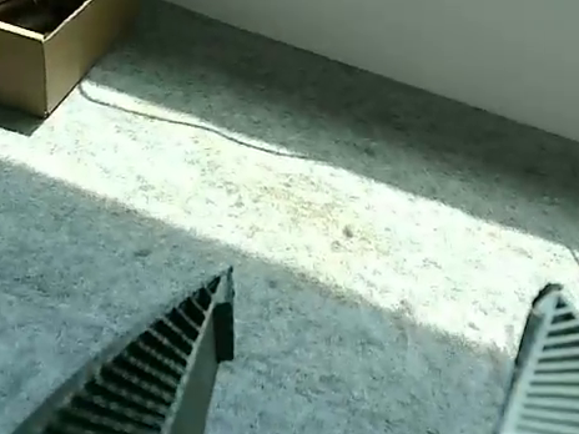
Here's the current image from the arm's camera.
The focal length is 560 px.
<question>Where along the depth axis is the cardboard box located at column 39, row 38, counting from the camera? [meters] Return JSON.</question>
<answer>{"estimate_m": 0.280}</answer>
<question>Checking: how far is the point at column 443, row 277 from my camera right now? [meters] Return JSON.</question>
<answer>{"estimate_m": 0.308}</answer>
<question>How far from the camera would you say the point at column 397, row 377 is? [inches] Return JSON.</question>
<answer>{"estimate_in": 10.0}</answer>
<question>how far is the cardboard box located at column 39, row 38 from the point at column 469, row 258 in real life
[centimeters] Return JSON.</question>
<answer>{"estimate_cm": 25.9}</answer>
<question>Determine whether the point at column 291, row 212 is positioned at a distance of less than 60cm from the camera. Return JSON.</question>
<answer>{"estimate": true}</answer>
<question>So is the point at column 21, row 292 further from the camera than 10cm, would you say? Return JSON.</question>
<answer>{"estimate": true}</answer>
